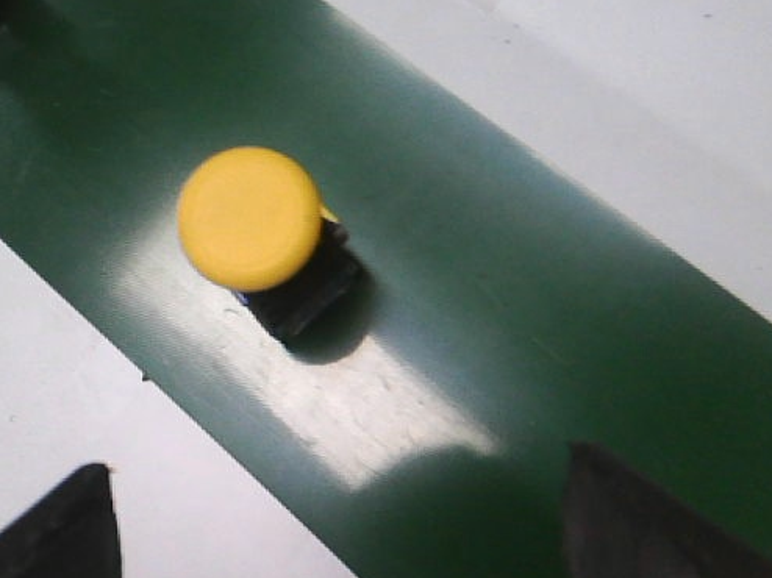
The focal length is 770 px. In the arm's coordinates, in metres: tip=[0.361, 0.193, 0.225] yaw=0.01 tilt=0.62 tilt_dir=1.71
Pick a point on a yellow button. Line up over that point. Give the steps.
Yellow button: pixel (249, 208)
Spot straight below the gripper: (390, 509)
Gap right in the image: about -0.028 m
Gap up in the image: about 0.071 m
Image right, in the arm's axes = (cos(yaw), sin(yaw)) = (cos(0.01), sin(0.01)) = (1.000, 0.010)
Image up, in the arm's axes = (-sin(yaw), cos(yaw)) = (-0.010, 1.000)
Move = gap right * image right + gap up * image up = -0.028 * (1.000, 0.010) + 0.071 * (-0.010, 1.000) = (-0.029, 0.071) m
New position = tip + move = (0.361, 0.193) + (-0.029, 0.071) = (0.332, 0.264) m
Distance to move = sqrt((-0.029)^2 + 0.071^2) = 0.077 m
Lined up before the move (within 0.02 m)? 0.077 >= 0.02, so no
